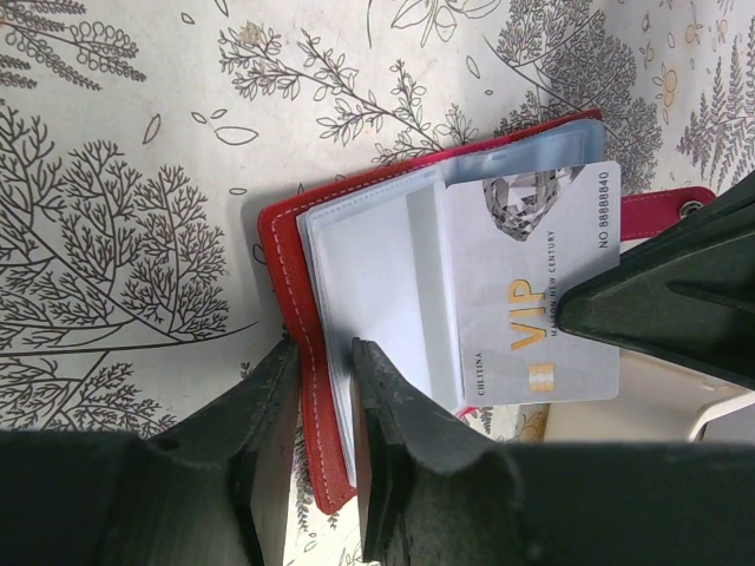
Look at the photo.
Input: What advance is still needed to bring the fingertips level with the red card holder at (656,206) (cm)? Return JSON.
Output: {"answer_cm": 8.3}
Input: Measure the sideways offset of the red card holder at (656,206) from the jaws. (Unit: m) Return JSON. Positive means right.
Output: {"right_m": 0.140}
